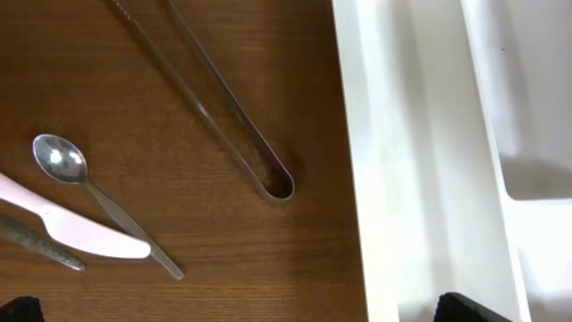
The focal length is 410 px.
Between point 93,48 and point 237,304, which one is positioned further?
point 93,48

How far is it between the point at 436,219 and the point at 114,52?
274mm

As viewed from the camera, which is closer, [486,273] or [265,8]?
[486,273]

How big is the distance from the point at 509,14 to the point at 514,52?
1.32 inches

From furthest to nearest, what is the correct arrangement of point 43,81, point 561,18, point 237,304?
1. point 561,18
2. point 43,81
3. point 237,304

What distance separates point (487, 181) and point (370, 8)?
0.167m

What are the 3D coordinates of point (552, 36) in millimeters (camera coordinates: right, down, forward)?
(195, -92, 326)

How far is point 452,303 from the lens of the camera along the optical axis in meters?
0.092

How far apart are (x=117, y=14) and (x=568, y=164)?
0.356 metres

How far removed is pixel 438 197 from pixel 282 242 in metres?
0.120

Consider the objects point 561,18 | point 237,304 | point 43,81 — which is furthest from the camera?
point 561,18

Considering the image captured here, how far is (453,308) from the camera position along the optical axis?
0.091m

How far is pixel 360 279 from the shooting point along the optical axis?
0.293m

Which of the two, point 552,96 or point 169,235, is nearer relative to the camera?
point 169,235

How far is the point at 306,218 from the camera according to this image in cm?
29.8

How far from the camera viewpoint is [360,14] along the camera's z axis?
0.346 m

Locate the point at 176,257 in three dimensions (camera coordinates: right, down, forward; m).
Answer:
(-0.076, 0.068, 0.279)

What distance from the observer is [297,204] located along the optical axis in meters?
0.300

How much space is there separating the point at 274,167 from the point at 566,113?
0.212 metres

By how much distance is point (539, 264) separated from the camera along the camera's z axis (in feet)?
1.023

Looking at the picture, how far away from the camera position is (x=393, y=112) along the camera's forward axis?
32.8 centimetres

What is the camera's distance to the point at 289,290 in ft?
0.932

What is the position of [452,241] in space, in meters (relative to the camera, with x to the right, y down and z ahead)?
(0.117, 0.058, 0.304)
